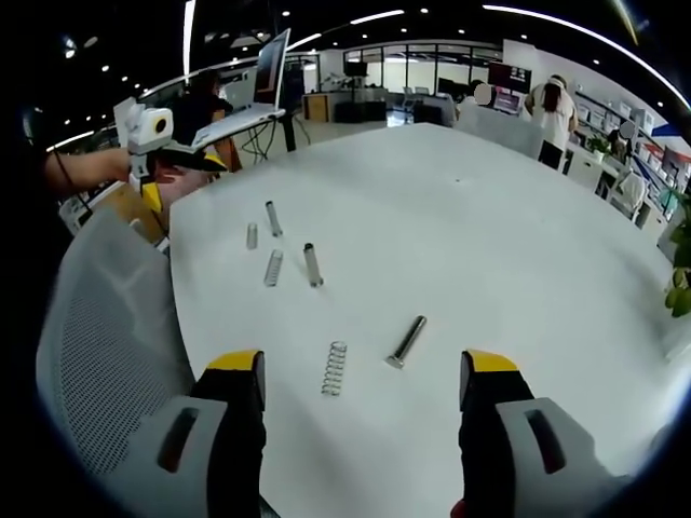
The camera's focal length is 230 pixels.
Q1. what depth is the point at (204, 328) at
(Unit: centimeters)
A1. ~21.8 cm

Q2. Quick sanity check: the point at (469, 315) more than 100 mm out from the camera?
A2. Yes

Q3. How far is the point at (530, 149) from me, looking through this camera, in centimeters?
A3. ~72.1 cm

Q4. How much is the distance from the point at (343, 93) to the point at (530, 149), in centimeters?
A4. ~469.7 cm

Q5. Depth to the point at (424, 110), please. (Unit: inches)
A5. ~155.4 in

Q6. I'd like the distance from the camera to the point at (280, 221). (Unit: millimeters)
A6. ~371 mm

